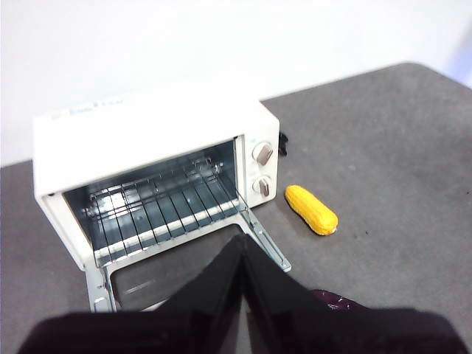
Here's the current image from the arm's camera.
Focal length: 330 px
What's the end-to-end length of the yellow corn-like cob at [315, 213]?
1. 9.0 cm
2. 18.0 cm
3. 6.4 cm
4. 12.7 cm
4
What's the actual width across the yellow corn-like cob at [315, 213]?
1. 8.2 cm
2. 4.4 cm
2
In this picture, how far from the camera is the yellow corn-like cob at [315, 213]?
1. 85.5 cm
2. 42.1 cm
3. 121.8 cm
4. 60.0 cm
4
